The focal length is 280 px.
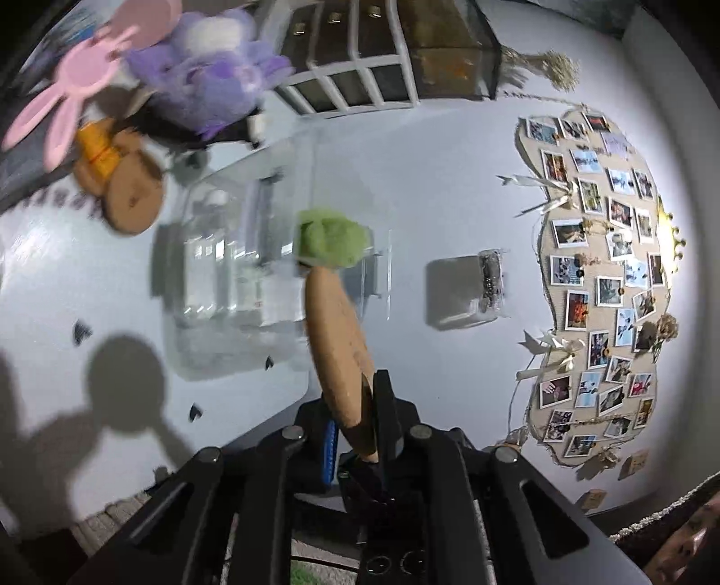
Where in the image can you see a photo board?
(603, 279)

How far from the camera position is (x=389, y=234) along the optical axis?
1.938 ft

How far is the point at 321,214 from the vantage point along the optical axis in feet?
1.412

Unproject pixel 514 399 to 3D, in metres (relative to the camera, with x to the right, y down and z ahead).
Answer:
(0.350, 0.203, 0.521)

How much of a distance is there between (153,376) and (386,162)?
62.2 cm

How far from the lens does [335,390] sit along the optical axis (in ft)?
0.261

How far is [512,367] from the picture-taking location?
0.521 metres

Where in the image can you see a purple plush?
(212, 86)

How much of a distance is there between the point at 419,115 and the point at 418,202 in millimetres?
242

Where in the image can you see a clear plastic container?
[252,266]

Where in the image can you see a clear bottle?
(212, 261)

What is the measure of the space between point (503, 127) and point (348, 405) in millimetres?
703

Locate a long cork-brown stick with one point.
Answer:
[339,347]

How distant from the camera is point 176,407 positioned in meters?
0.303

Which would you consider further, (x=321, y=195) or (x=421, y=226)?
(x=321, y=195)

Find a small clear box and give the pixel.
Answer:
(468, 288)

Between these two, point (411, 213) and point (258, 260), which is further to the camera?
point (411, 213)

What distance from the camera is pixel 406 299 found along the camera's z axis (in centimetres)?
58.8

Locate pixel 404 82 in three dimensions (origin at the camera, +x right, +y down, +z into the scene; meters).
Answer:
(0.104, -0.501, 0.453)

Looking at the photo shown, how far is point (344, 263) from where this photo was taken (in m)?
0.451

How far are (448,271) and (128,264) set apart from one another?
559 millimetres

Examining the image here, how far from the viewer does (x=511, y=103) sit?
46.4 centimetres

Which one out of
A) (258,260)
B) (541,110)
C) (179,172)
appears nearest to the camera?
(258,260)
